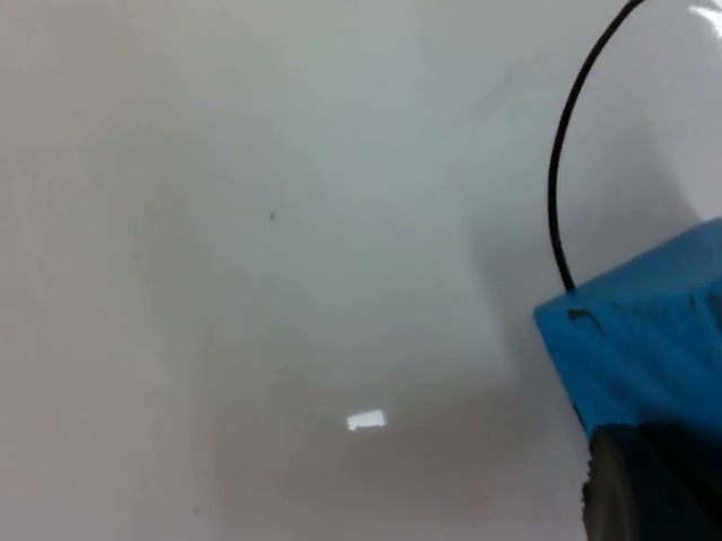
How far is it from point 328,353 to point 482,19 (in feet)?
0.292

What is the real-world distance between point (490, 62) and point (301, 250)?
0.067 meters

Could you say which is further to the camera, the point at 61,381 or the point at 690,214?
the point at 690,214

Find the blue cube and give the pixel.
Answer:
[637, 339]

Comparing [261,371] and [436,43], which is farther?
[436,43]

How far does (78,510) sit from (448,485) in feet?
0.242

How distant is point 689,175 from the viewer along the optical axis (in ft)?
0.588

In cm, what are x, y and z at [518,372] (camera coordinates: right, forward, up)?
(3.5, 15.9, -2.1)

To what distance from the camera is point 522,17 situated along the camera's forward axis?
171 millimetres

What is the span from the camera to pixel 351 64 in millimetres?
156

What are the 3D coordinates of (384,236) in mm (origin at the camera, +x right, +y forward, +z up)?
(4, 153, 10)

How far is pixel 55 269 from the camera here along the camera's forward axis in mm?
132

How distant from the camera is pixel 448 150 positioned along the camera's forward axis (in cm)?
16.1

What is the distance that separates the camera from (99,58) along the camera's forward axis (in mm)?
139

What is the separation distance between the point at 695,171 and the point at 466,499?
103mm

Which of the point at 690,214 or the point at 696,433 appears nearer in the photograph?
the point at 696,433

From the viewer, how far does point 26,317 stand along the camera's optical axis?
5.09 inches

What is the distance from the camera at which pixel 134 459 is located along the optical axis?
0.132 metres
